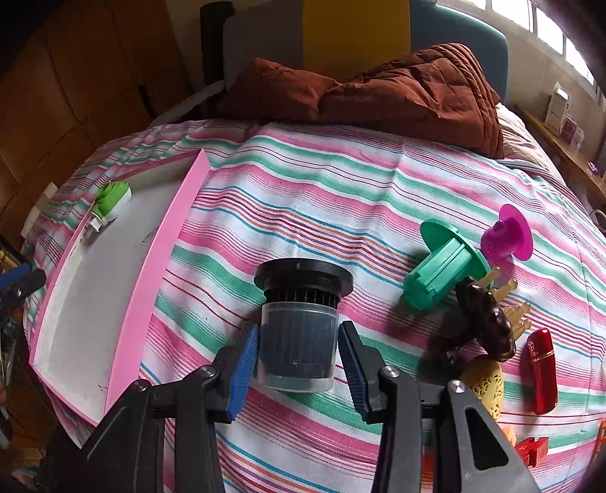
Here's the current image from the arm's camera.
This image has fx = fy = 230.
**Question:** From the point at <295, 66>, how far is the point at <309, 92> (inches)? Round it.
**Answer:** 23 inches

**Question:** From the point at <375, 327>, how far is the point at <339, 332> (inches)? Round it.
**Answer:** 2 inches

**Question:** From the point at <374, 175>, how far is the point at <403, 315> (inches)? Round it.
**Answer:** 6 inches

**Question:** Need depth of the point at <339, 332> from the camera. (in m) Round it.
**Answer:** 0.11 meters

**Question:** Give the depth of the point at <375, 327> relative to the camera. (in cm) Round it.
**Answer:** 15 centimeters

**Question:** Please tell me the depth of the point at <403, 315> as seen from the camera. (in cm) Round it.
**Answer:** 15 centimeters

